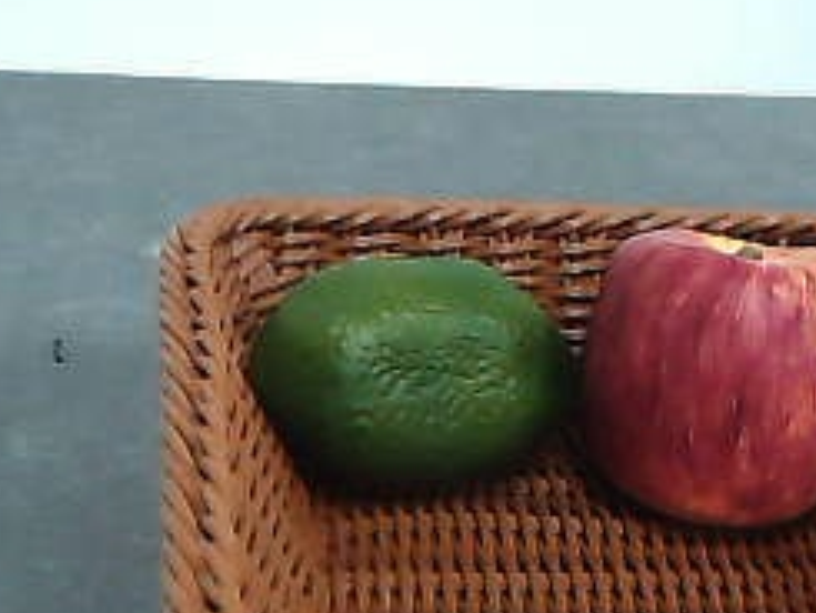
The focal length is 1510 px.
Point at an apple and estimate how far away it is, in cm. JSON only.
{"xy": [731, 348], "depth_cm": 34.4}
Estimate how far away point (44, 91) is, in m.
0.683
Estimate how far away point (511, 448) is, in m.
0.371
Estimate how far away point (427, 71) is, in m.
0.736
